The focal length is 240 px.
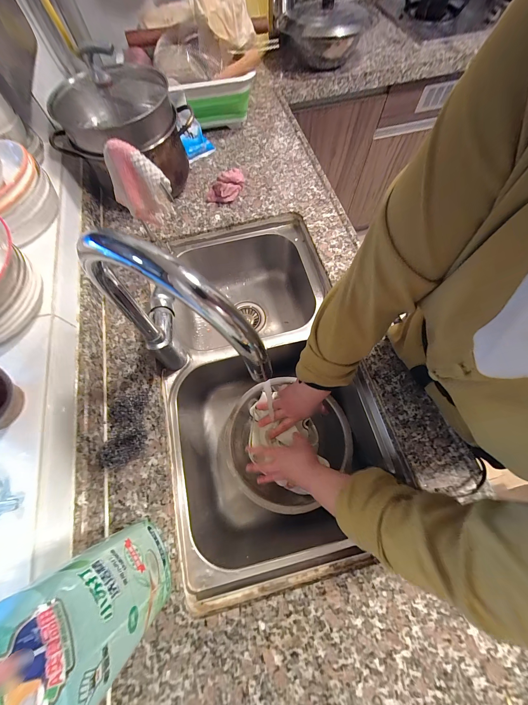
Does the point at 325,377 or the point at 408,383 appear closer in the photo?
the point at 325,377

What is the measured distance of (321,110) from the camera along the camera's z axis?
90.2 cm

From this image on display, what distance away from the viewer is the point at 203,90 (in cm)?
60.5

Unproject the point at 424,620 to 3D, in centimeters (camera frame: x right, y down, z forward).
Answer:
(21.4, 35.8, 31.9)

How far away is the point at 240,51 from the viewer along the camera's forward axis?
678 mm

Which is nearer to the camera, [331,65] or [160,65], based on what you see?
[160,65]

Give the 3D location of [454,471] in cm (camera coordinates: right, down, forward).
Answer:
(30.4, 18.9, 38.0)

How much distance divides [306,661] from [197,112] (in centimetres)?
113.7

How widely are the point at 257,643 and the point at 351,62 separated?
4.997ft

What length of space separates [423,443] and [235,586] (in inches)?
14.47

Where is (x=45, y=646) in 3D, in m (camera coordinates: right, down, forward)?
(-0.155, 0.208, 0.169)

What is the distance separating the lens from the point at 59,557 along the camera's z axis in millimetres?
300

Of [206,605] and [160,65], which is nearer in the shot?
[206,605]

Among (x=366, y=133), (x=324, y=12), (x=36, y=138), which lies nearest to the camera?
(x=36, y=138)

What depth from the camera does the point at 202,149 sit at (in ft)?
2.224

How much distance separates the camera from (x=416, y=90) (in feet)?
3.180

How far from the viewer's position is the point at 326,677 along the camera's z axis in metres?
0.302

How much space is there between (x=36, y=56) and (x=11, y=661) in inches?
44.51

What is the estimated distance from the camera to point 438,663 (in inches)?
11.97

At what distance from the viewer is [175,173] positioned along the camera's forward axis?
582 mm

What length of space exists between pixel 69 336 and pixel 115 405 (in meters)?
0.148

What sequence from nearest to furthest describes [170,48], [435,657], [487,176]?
[487,176] < [435,657] < [170,48]

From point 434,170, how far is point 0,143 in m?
0.709
